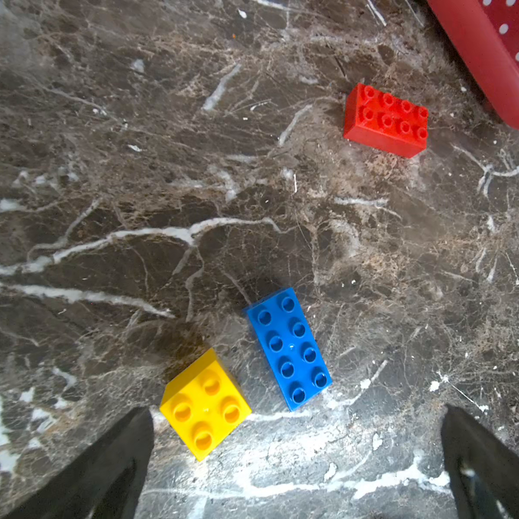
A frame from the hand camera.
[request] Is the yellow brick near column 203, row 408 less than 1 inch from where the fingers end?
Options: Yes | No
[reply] No
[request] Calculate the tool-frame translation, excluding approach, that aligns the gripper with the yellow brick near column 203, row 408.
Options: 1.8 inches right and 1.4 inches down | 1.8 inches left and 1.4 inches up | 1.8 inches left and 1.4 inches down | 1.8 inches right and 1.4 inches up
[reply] 1.8 inches left and 1.4 inches down
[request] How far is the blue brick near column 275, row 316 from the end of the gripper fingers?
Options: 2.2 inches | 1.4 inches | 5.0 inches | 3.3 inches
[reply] 3.3 inches
